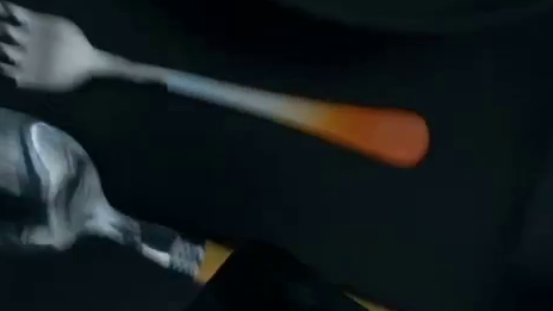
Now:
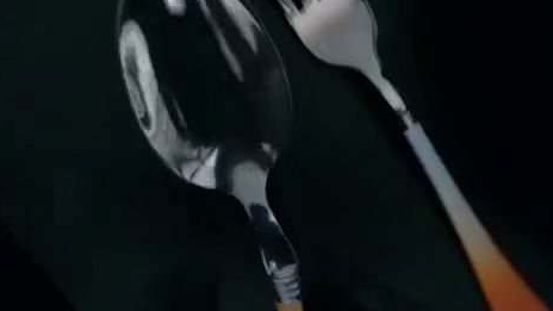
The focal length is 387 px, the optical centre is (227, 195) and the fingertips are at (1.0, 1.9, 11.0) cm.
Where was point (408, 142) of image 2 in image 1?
[177, 94]
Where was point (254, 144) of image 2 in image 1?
[72, 185]
